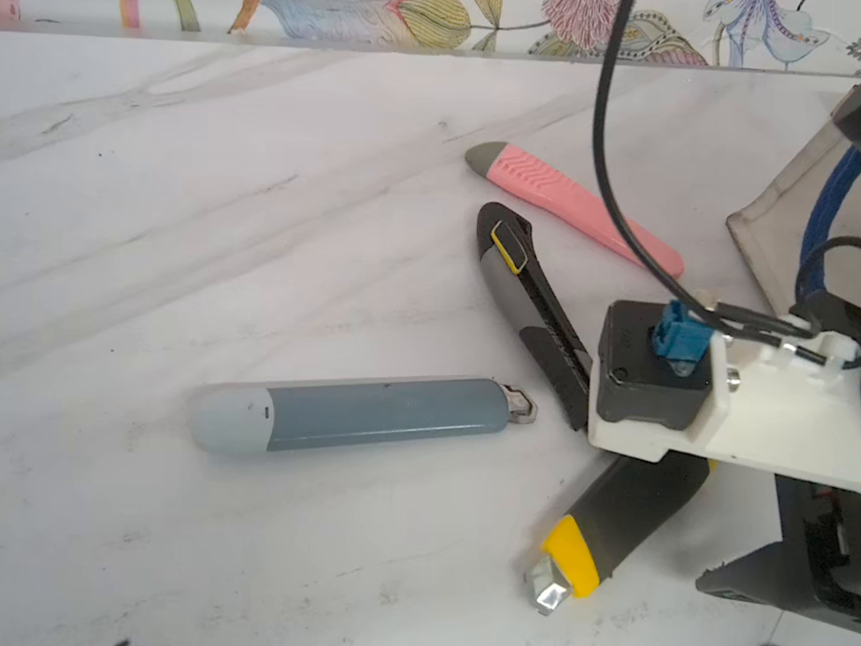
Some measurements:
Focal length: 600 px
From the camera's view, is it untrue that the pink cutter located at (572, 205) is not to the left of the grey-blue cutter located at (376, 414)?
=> No.
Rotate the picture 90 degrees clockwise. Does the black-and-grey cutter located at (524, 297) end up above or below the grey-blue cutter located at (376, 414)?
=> Below.
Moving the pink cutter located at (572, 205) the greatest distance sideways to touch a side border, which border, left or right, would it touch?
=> Left.
